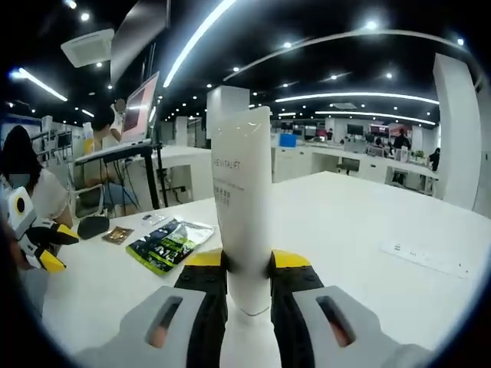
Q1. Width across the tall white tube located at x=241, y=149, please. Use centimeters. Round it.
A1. 3 cm.

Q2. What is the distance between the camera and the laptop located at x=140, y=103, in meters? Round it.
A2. 0.46 m.

